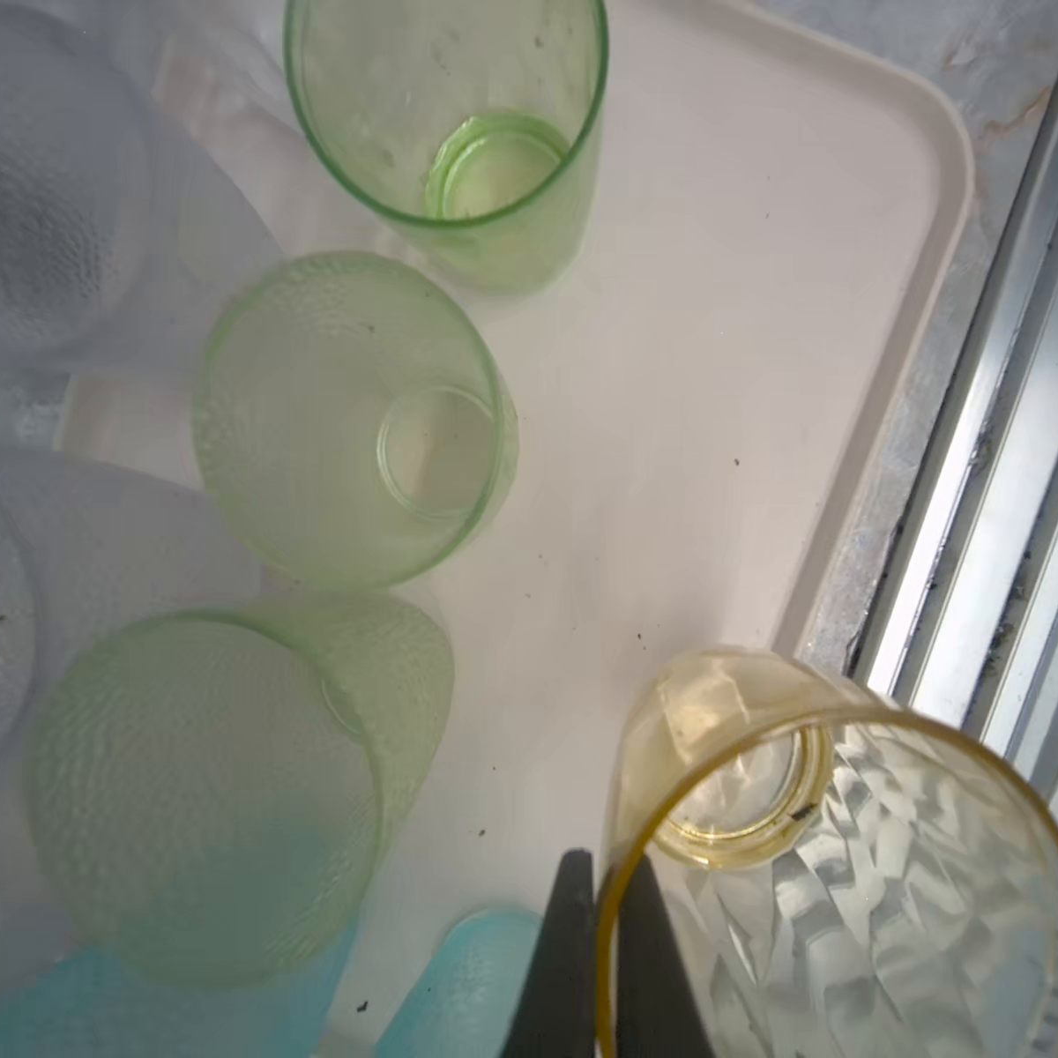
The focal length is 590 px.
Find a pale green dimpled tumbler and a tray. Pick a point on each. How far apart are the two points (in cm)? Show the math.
Pale green dimpled tumbler: pixel (237, 736), depth ≈ 12.4 cm
Tray: pixel (708, 361), depth ≈ 21.4 cm
Gap in the image plane ≈ 14.9 cm
Depth gap = 21.4 − 12.4 = 9.0 cm
Straight-line distance = √(gap in the image plane² + depth gap²) = √(14.9² + 9.0²) = 17.4 cm
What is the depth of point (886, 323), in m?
0.21
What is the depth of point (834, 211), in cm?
21.0
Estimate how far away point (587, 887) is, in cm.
8.4
